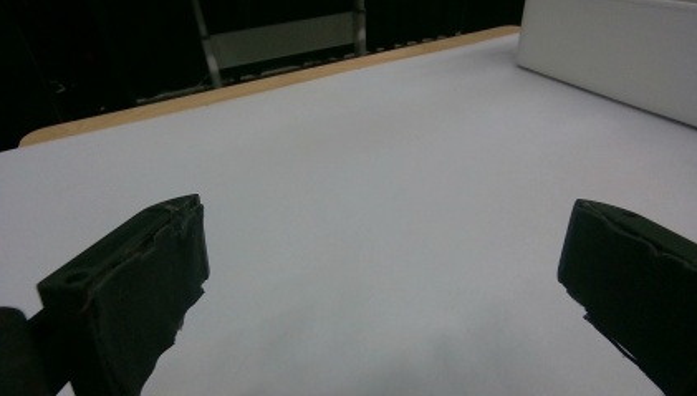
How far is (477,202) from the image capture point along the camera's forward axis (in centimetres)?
25.5

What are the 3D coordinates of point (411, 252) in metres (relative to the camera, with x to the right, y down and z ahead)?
(0.039, 0.034, 0.221)

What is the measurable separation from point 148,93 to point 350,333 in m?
2.15

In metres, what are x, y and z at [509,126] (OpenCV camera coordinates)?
(0.151, -0.067, 0.338)

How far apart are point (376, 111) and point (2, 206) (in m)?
0.33

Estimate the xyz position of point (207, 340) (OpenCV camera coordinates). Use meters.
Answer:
(-0.071, 0.072, 0.180)

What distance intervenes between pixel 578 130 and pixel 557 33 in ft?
0.44

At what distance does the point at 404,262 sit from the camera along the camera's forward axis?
0.704 ft

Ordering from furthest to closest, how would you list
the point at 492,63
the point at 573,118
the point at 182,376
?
the point at 492,63, the point at 573,118, the point at 182,376

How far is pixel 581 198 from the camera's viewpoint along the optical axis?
25.5 centimetres

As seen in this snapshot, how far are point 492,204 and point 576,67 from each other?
24.9 cm

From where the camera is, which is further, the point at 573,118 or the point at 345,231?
the point at 573,118

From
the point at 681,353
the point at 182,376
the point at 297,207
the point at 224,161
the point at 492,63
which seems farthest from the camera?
the point at 492,63

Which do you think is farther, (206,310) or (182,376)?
(206,310)

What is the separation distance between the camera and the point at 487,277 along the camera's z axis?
20.4 cm

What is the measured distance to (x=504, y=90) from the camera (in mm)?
403

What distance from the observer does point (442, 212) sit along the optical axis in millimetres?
248

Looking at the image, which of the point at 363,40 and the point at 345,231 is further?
the point at 363,40

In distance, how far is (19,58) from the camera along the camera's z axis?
1040 mm

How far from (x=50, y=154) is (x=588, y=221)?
419 mm

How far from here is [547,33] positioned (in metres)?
0.40

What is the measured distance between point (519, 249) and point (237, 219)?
0.609 feet

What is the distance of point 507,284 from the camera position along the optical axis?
7.87 inches
